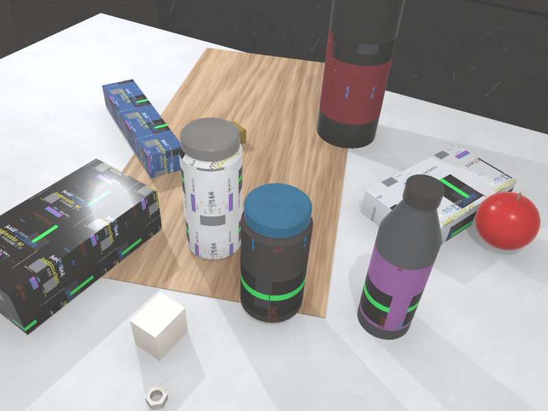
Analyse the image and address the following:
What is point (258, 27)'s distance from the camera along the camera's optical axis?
1.13 metres

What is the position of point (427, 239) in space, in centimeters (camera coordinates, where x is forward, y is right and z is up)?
(40.5, 12.3, -2.7)

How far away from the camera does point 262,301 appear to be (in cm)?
46.7

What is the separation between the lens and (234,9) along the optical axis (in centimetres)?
113.3

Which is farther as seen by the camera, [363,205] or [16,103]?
[16,103]

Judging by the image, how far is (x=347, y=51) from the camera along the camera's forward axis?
634 millimetres

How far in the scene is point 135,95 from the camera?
734 mm

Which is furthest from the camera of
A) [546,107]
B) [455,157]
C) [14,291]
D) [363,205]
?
[546,107]

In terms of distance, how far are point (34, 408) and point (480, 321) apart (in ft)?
1.38

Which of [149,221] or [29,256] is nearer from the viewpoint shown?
[29,256]

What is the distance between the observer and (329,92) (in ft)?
2.25

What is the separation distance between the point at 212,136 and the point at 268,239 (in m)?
0.12

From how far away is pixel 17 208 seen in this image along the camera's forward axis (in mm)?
512

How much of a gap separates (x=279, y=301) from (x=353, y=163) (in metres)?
0.30

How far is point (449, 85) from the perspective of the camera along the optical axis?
101.1 centimetres

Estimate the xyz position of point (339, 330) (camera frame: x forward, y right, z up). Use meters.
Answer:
(0.492, 0.064, -0.122)

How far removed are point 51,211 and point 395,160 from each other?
0.45 metres
